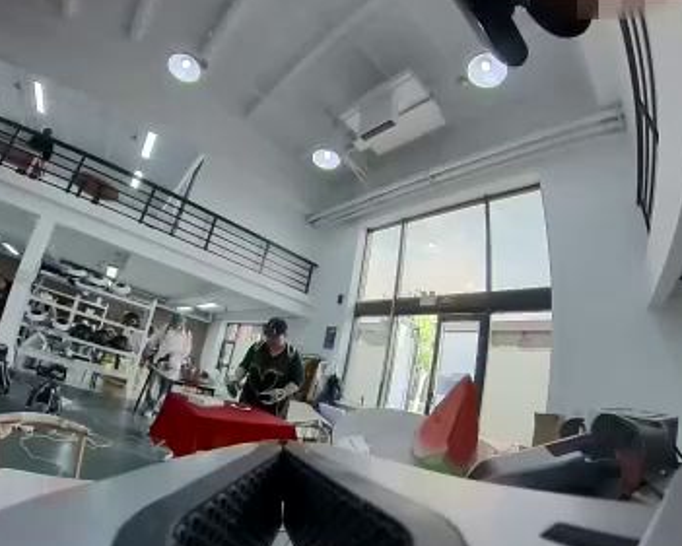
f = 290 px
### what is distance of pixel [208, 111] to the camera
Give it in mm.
Roughly 5310 millimetres from the viewpoint.

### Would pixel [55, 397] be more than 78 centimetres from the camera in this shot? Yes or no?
yes

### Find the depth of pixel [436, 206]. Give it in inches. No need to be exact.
Close to 214 inches.

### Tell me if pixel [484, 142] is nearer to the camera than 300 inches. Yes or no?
yes

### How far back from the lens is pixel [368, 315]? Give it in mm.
Depth: 5565 millimetres.

